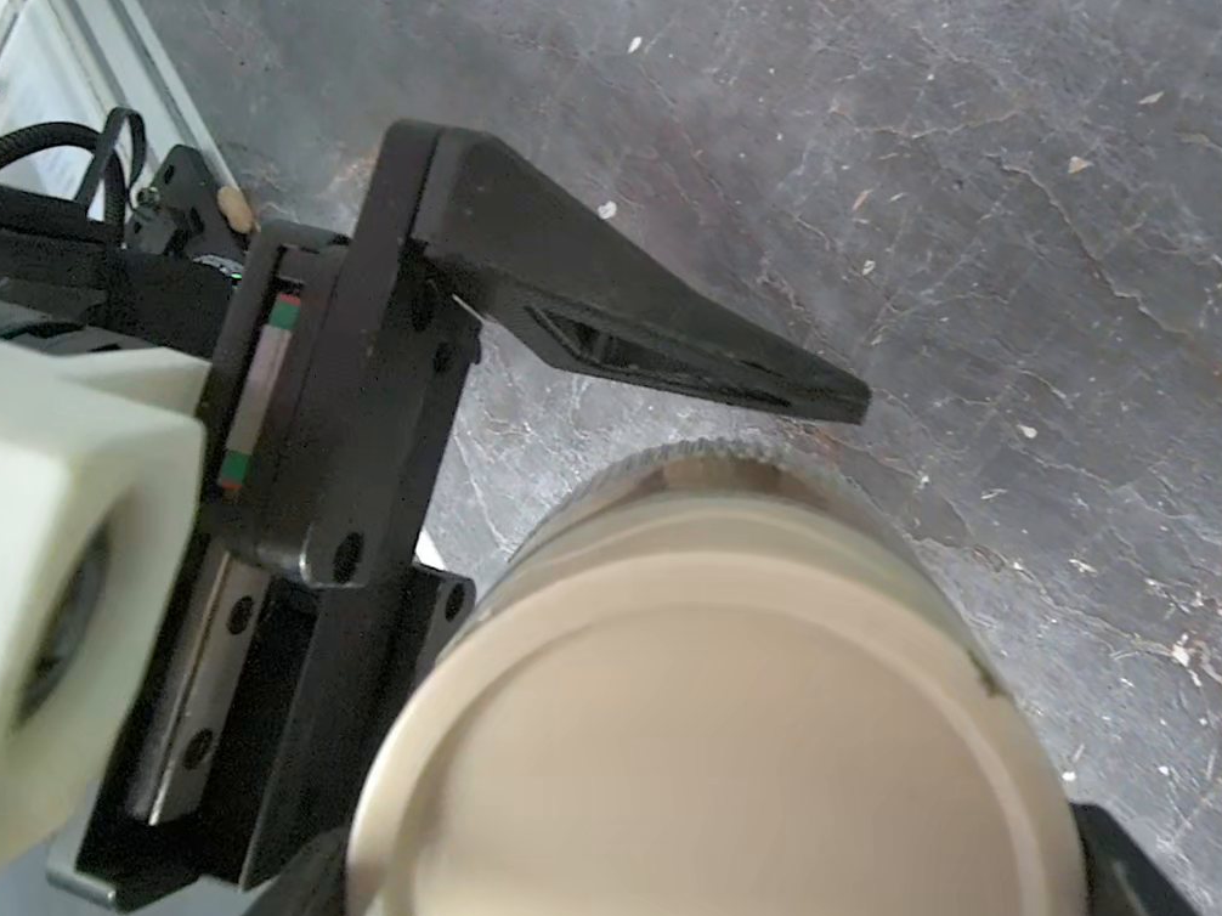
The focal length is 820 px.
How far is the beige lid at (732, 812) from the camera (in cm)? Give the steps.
True span ~ 7.6 cm
Endpoints: (356, 812), (1071, 812)
Span in pixels = 1071 - 356 = 715 px
Depth = focal length * true span / span in pixels = 820 * 7.6 / 715 = 8.7 cm
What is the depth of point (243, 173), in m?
0.42
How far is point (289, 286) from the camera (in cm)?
13.3
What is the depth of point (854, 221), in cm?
27.6
